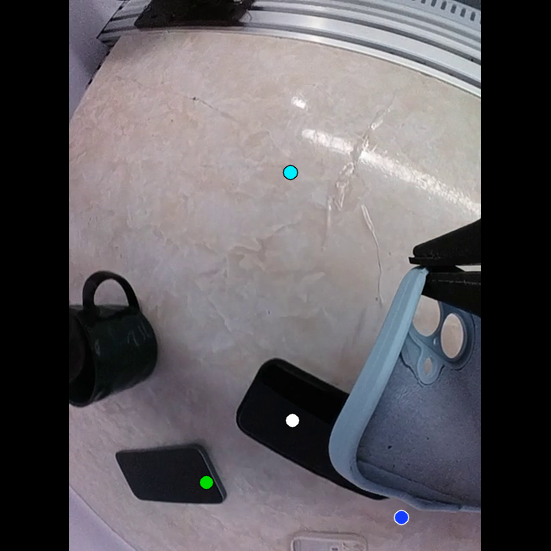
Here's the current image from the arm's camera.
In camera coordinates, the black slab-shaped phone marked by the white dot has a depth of 0.224m.
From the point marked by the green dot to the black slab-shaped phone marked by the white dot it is 0.125m.
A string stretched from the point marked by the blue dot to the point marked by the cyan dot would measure 0.325m.
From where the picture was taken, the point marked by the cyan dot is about 0.241m away.
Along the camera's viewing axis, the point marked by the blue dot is 0.198m out.
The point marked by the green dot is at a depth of 0.249m.
